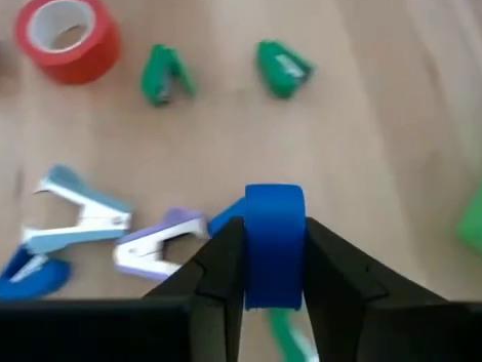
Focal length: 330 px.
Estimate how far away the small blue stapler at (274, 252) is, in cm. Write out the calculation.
Physical size ≈ 3.8 cm
Endpoints: (274, 184), (274, 307)
Size in pixels = 307 - 184 = 123 px
Distance = focal length × physical size / size in pixels = 330 × 3.8 / 123 = 10.2 cm
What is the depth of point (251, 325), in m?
0.19
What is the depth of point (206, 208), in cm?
20.7
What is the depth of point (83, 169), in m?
0.22
